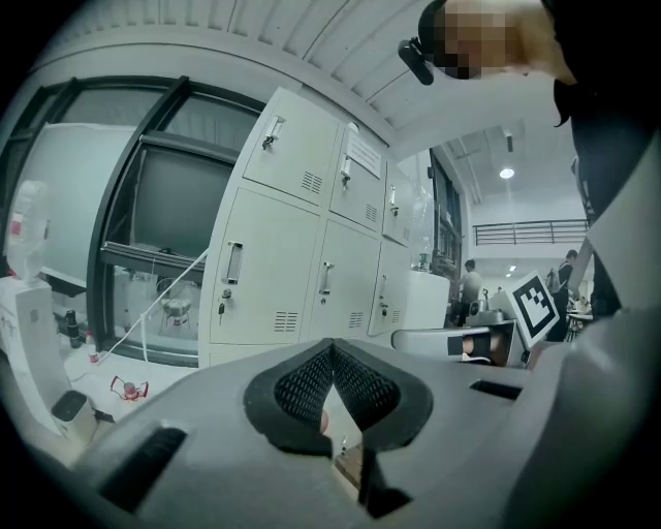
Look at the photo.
The lockers @ <274, 258> — depth? Roughly is fine. Spell it out. four hundred twenty-two millimetres
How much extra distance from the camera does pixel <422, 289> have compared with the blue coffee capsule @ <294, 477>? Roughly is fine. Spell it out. no blue coffee capsule in this image
